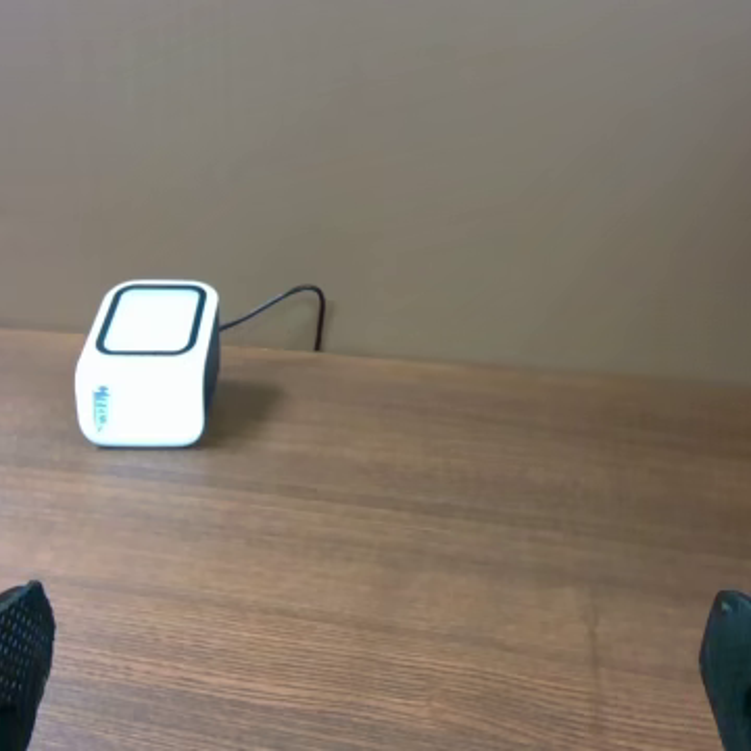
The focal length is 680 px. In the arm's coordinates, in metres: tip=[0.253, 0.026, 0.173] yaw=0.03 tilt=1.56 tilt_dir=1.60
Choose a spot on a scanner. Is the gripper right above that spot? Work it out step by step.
Scanner: pixel (147, 364)
Where the gripper would land: below the picture
Offset right in the picture ≈ -0.158 m
Offset up in the picture ≈ 0.357 m
Picture right, in the arm's axes = (cos(yaw), sin(yaw)) = (cos(0.03), sin(0.03)) = (1.000, 0.030)
Picture up, in the arm's axes = (-sin(yaw), cos(yaw)) = (-0.030, 1.000)
Move = offset right × picture right + offset up × picture up = -0.158 × (1.000, 0.030) + 0.357 × (-0.030, 1.000) = (-0.169, 0.352) m
Target = tip + move = (0.253, 0.026) + (-0.169, 0.352) = (0.084, 0.378) m
Length of the move = √((-0.169)² + 0.352²) = 0.390 m
Lined up (within 0.02 m)? 0.390 ≥ 0.02, so no
